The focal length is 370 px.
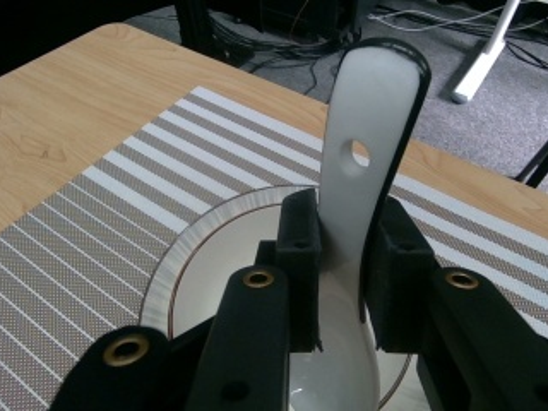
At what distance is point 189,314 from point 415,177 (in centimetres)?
22.3

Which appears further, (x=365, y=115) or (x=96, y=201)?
(x=96, y=201)

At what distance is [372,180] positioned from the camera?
0.082 meters

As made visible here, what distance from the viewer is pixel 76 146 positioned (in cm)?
34.9

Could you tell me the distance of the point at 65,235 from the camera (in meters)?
0.289

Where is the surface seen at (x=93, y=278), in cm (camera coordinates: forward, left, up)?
(26.7, 12.5, -5.1)

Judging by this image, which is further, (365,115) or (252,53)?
(252,53)

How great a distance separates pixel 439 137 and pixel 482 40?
740 mm

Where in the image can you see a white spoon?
(363, 161)

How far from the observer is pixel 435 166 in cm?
32.2

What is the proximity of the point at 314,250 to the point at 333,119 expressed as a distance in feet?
0.097

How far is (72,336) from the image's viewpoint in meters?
0.243

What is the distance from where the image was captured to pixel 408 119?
71 millimetres

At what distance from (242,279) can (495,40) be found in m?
1.782

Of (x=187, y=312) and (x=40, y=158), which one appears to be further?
(x=40, y=158)

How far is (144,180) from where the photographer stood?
12.61 inches

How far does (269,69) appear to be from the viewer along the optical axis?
148.0 cm

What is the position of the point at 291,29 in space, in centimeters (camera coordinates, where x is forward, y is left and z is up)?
(153.0, -7.6, 72.5)
